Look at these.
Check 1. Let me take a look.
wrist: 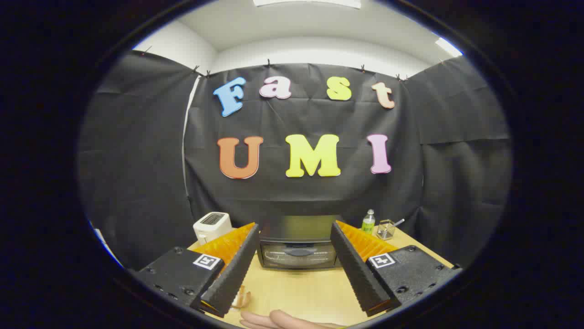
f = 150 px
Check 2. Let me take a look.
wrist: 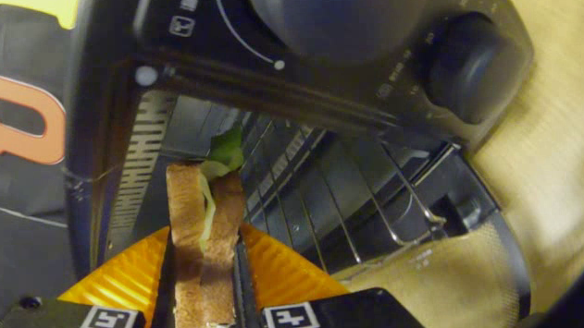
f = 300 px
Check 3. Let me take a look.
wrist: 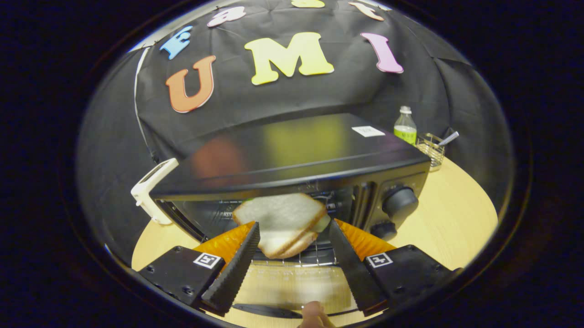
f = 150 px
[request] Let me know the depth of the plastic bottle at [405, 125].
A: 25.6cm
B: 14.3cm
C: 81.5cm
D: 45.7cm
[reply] A: 25.6cm
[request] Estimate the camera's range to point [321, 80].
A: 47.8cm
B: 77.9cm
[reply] A: 47.8cm
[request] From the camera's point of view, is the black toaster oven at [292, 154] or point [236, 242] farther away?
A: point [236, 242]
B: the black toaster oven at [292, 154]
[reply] B: the black toaster oven at [292, 154]
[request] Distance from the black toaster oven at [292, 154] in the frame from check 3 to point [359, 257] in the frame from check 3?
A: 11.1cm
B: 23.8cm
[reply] A: 11.1cm
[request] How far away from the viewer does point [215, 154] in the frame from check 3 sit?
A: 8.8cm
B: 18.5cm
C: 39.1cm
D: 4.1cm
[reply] B: 18.5cm
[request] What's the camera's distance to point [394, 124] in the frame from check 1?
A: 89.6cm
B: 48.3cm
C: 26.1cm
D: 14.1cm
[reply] A: 89.6cm
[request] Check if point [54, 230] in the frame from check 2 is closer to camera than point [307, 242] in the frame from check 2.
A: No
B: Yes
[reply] A: No
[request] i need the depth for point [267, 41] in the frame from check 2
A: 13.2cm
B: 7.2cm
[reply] B: 7.2cm
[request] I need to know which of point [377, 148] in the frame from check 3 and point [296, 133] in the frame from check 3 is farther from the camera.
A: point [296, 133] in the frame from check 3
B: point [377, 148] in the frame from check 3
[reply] A: point [296, 133] in the frame from check 3
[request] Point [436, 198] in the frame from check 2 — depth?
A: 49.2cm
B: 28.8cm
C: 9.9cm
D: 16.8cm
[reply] D: 16.8cm
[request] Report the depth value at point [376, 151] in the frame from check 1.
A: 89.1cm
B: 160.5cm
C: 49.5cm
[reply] A: 89.1cm
